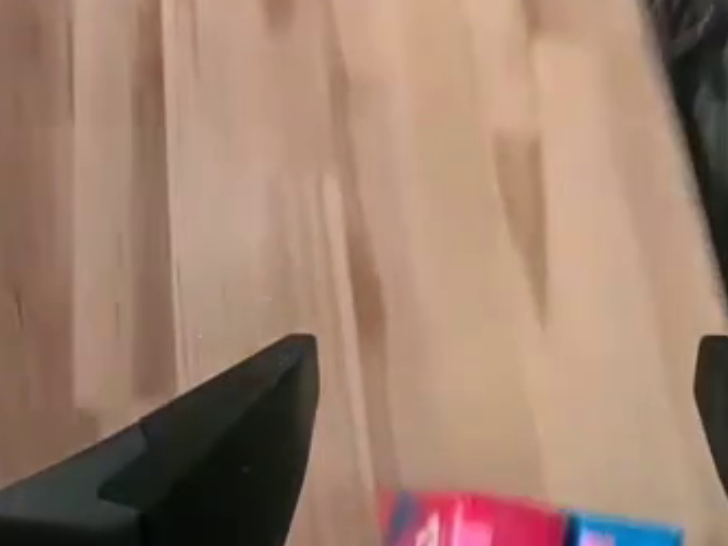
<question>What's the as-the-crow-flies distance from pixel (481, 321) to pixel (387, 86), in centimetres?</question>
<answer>About 15 cm.</answer>
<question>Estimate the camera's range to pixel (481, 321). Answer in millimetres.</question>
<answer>386 mm, roughly.</answer>
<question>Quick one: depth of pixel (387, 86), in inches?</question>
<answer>It's 16 in away.</answer>
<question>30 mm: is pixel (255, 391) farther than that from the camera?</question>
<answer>yes</answer>
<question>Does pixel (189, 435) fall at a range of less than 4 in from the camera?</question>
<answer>yes</answer>
